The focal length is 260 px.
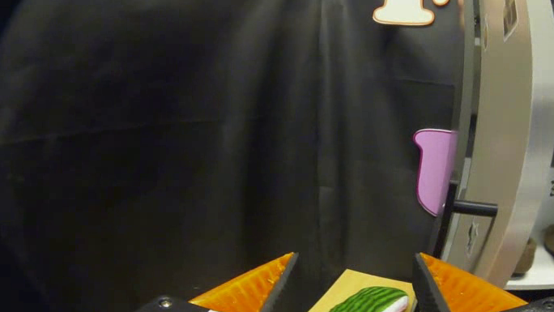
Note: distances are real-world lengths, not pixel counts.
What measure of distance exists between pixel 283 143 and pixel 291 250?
1.019 feet

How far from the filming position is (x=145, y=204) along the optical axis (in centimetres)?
38.8

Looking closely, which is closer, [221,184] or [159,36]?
[159,36]

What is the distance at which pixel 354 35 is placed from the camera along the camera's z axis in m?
0.638

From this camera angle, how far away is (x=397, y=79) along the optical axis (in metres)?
0.595

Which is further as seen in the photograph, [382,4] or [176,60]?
[382,4]

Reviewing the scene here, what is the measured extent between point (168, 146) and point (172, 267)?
245mm

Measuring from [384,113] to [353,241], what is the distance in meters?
0.485

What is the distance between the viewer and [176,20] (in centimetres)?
37.7

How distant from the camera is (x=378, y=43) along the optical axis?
23.69 inches

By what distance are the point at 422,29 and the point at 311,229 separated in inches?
27.13

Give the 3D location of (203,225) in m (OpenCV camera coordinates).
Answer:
(-0.146, 0.146, 0.465)

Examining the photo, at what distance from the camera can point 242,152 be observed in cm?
52.1

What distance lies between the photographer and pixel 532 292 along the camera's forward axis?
0.263m

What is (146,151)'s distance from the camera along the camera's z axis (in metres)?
0.386

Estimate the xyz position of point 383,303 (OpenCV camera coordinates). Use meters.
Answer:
(0.234, 0.437, 0.525)

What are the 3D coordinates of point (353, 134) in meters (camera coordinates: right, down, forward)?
(0.215, -0.068, 0.707)

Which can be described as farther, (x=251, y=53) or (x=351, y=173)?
(x=351, y=173)

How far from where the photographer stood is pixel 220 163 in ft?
1.598

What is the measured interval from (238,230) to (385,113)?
0.494 meters

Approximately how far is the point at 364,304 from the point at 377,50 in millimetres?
761
